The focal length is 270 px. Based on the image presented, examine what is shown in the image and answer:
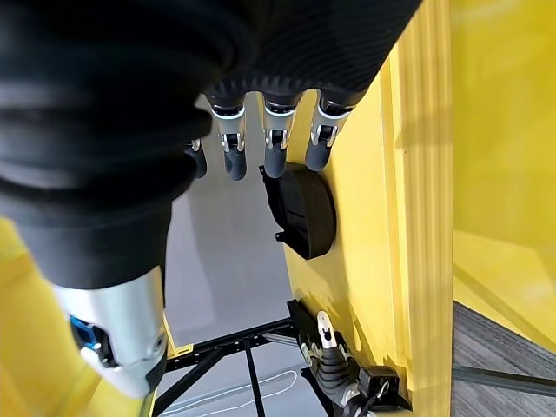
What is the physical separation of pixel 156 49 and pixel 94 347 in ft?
0.310

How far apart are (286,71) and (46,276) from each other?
0.083 metres

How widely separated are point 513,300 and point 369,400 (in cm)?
40.5

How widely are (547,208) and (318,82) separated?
0.498 metres

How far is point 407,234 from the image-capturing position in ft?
0.659

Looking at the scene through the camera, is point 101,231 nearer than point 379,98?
Yes

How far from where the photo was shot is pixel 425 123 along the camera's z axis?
183 mm

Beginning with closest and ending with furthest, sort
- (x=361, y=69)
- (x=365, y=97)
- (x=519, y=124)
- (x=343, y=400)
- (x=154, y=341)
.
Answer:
(x=361, y=69) → (x=154, y=341) → (x=365, y=97) → (x=343, y=400) → (x=519, y=124)

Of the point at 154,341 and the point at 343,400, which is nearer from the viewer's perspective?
the point at 154,341

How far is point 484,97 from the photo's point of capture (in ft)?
1.390

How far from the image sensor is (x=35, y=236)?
61 millimetres

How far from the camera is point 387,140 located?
192mm

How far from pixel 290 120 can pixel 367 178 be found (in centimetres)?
10.9

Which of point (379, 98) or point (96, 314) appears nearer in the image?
point (96, 314)

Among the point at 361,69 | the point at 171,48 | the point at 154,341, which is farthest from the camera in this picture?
the point at 154,341

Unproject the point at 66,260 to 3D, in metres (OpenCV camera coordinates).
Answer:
(-0.048, 0.009, 0.067)

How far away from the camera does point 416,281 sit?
0.698 ft

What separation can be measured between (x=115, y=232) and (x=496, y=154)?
22.03 inches

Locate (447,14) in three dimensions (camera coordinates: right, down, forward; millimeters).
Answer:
(113, -128, 168)

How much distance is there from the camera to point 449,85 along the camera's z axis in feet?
0.588

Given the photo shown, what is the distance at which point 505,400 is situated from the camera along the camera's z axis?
774 mm

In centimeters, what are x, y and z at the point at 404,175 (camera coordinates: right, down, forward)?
(9.6, -3.2, 19.0)

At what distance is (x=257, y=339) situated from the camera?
73.5 cm
